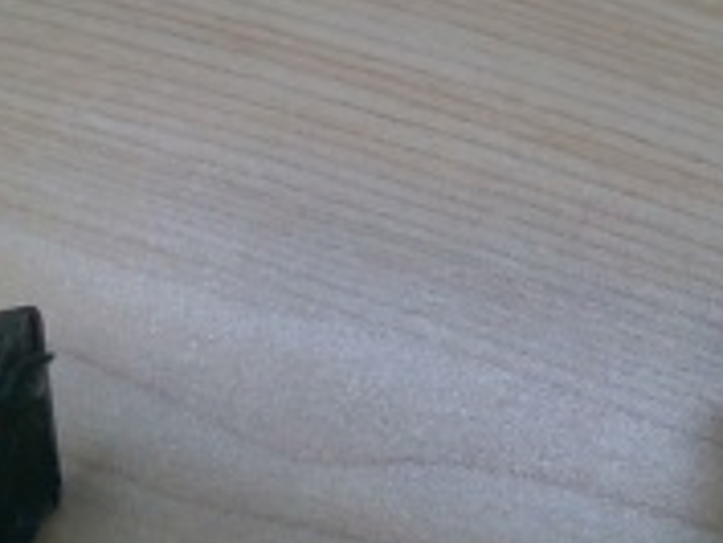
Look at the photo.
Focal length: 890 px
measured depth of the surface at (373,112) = 4.9 inches
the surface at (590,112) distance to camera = 5.0 inches
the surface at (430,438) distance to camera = 4.0 inches
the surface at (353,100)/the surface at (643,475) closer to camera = the surface at (643,475)
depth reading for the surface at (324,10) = 5.3 inches
